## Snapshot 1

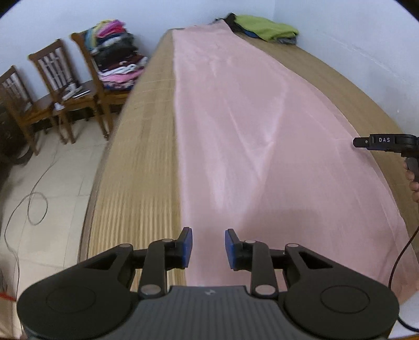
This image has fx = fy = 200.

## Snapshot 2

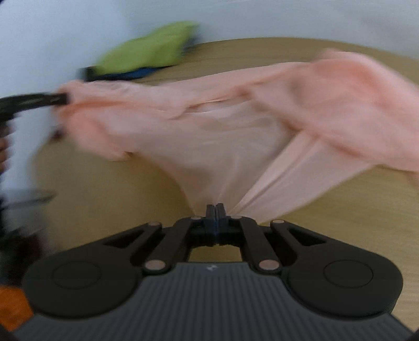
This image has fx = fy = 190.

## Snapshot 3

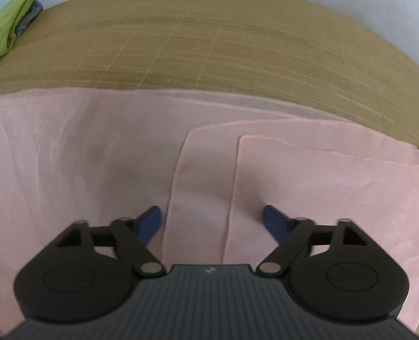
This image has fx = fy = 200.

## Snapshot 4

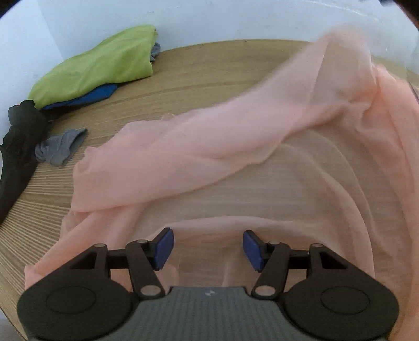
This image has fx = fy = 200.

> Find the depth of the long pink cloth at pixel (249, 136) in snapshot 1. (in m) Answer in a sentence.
The long pink cloth at pixel (249, 136) in snapshot 1 sits about 0.318 meters away.
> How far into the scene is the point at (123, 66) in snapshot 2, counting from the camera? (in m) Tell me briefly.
0.608 meters from the camera.
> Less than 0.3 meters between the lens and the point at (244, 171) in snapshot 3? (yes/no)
Yes
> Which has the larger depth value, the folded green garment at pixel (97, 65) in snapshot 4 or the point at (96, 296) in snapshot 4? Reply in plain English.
The folded green garment at pixel (97, 65) in snapshot 4, I'd say.
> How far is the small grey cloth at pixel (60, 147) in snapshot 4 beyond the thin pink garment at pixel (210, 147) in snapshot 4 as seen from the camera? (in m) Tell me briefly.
Something like 0.110 meters.
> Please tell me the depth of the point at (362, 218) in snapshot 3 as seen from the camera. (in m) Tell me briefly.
Close to 0.140 meters.
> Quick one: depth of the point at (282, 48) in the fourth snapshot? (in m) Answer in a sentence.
I'd estimate 0.410 meters.
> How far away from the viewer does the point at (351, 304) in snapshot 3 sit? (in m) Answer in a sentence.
The point at (351, 304) in snapshot 3 sits about 0.036 meters away.
